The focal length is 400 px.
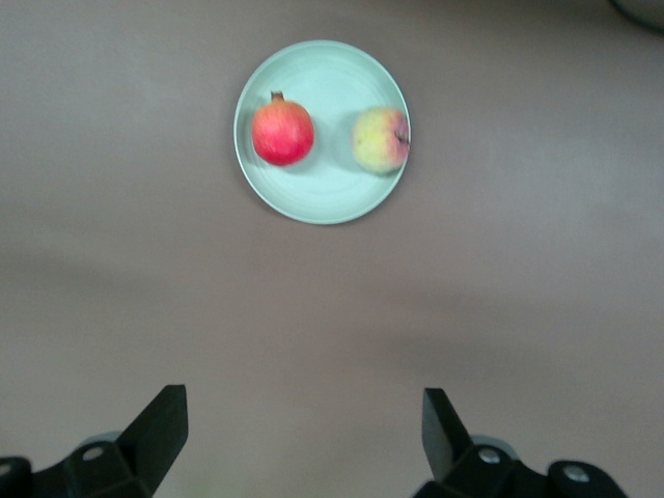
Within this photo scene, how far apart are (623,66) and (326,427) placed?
25.91 inches

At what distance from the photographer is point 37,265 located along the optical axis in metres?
0.552

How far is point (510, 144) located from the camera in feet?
1.798

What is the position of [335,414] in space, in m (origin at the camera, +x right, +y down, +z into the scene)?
(0.001, 0.247, 0.604)

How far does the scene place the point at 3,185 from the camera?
0.532m

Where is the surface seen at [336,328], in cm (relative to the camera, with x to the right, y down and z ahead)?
(0.3, 11.3, 58.3)

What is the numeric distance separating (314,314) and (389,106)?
0.303m

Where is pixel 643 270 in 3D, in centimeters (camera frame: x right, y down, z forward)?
(45.4, 2.9, 58.4)

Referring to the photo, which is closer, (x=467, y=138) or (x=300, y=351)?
(x=467, y=138)

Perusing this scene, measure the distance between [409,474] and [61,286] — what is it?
1.923ft

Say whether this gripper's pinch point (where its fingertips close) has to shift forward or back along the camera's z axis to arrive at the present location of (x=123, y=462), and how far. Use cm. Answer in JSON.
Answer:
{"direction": "back", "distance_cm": 5.6}

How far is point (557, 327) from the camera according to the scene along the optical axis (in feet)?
1.940

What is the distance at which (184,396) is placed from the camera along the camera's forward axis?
5.93 inches

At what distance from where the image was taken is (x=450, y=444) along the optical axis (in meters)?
0.114

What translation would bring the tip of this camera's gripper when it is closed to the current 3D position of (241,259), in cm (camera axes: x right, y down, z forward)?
(-12.0, -4.7, 39.9)

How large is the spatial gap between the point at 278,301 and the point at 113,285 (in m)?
0.233

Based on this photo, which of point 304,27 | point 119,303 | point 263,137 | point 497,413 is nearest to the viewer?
point 263,137

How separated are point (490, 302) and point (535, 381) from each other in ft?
0.482

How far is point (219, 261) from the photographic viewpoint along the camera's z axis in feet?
1.843

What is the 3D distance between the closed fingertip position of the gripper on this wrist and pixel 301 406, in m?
0.472

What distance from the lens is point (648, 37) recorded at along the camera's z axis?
531 mm

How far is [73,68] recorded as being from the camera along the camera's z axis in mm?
510

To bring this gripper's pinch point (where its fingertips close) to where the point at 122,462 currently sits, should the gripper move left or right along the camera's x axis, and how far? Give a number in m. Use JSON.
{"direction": "left", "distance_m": 0.046}

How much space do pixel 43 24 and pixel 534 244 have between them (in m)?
0.711

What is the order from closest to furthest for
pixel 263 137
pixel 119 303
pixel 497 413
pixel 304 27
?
1. pixel 263 137
2. pixel 304 27
3. pixel 119 303
4. pixel 497 413

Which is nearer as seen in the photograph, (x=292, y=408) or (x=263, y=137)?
(x=263, y=137)

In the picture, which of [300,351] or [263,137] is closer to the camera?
[263,137]
